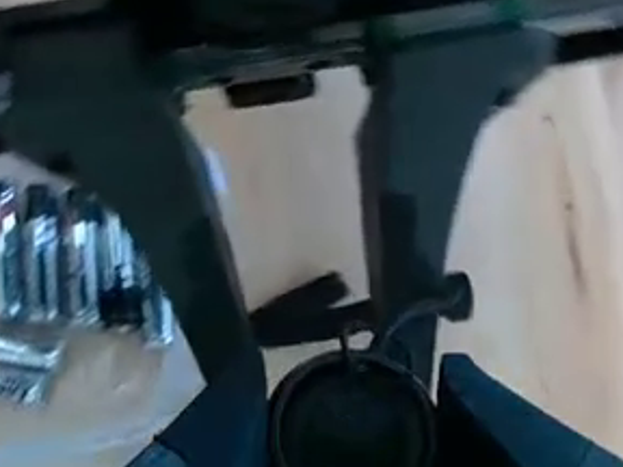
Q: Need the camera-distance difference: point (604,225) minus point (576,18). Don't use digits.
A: Four inches
